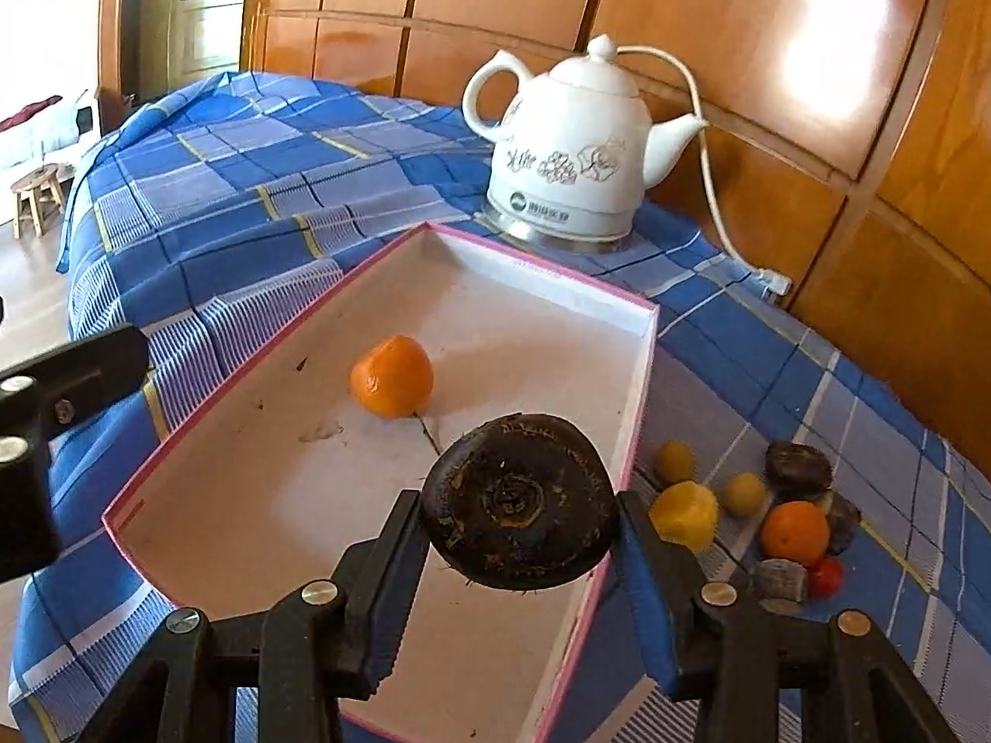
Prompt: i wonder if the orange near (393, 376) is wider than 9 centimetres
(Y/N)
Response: N.

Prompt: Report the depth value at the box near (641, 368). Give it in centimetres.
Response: Approximately 28.4 centimetres.

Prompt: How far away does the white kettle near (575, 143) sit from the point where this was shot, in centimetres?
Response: Approximately 36.7 centimetres.

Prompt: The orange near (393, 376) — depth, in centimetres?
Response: Approximately 22.4 centimetres.

